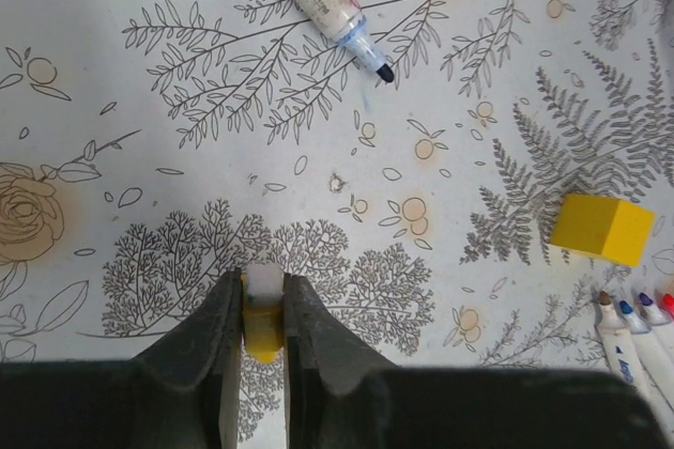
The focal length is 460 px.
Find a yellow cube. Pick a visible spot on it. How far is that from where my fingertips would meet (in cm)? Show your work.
Where the fingertips would meet: at (269, 285), depth ≈ 14.9 cm
Yellow cube: at (602, 228), depth ≈ 19.4 cm
Forward = object depth - fingertip depth = 19.4 - 14.9 = 4.5 cm
Right of the fingertips ≈ 14.1 cm
Down from the fingertips ≈ -1.8 cm
Total distance = √(forward² + right² + down²) = √(4.5² + 14.1² + (-1.8)²) = 14.9 cm
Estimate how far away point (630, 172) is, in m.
0.227
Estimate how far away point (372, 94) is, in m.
0.171
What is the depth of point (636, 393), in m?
0.033
